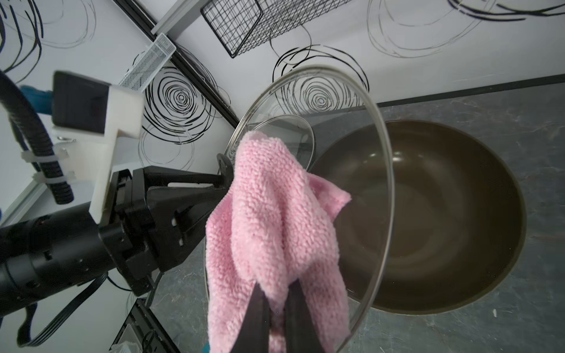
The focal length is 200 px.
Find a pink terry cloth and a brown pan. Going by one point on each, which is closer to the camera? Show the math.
Pink terry cloth: pixel (271, 241), depth ~ 8.0 cm
Brown pan: pixel (460, 214), depth ~ 30.6 cm
Depths: 8.0 < 30.6
Closer: pink terry cloth
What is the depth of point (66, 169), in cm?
13.6
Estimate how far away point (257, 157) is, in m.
0.09
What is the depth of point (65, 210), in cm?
16.0
